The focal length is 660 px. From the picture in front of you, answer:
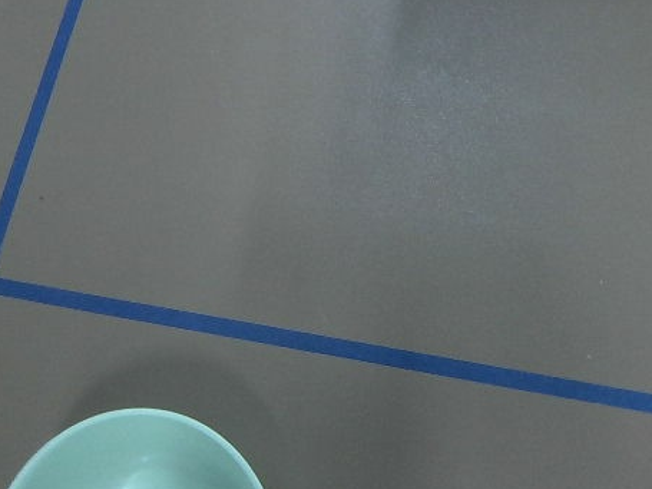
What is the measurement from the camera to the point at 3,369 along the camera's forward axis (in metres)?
0.385

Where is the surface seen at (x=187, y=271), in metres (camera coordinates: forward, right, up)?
(0.389, -0.081, -0.016)

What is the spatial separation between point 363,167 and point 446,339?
4.40 inches

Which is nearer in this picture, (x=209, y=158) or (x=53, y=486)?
(x=53, y=486)

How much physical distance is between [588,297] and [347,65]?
19.9cm

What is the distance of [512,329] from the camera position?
14.53 inches

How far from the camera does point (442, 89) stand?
402mm

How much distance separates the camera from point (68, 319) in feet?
1.274

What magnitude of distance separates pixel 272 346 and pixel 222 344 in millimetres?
29

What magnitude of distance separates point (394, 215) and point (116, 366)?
0.181 meters

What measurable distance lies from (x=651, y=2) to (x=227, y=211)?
11.56 inches

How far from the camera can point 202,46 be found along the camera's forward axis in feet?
1.377

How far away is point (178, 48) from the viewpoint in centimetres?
42.1

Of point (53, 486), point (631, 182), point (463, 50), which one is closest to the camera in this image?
point (53, 486)

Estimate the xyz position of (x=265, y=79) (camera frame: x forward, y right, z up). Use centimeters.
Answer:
(41.2, -3.8, 10.3)

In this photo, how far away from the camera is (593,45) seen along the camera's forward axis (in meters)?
0.401

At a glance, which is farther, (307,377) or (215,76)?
(215,76)

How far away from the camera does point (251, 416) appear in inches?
14.53

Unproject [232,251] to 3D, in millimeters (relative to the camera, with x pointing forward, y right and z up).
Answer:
(390, -55, -4)

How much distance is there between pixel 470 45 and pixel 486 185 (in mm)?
92

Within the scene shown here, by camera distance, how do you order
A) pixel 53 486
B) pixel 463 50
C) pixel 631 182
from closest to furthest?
pixel 53 486 < pixel 631 182 < pixel 463 50

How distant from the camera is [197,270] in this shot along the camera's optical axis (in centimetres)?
38.9
